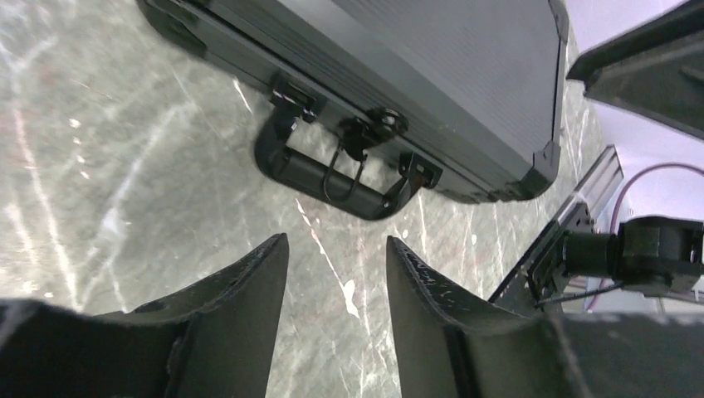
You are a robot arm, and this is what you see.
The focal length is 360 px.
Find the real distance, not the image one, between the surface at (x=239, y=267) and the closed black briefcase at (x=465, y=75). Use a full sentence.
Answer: distance from the surface at (x=239, y=267) to the closed black briefcase at (x=465, y=75) is roughly 0.214m
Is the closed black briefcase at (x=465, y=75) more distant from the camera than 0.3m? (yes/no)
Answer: No.
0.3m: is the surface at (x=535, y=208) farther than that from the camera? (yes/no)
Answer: Yes.
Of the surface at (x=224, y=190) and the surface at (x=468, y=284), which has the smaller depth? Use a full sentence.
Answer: Of the two, the surface at (x=224, y=190) and the surface at (x=468, y=284), the one nearest the camera is the surface at (x=224, y=190).
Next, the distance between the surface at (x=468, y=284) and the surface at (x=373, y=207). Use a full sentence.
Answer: The real-world distance between the surface at (x=468, y=284) and the surface at (x=373, y=207) is approximately 0.171m.
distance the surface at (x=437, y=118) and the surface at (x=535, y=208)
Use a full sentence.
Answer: The straight-line distance between the surface at (x=437, y=118) and the surface at (x=535, y=208) is 0.325m.
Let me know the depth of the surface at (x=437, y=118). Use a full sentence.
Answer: From where the picture was taken, the surface at (x=437, y=118) is about 0.237m away.
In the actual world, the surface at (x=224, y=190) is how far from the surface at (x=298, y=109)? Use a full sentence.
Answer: The estimated distance from the surface at (x=298, y=109) to the surface at (x=224, y=190) is 0.076m.
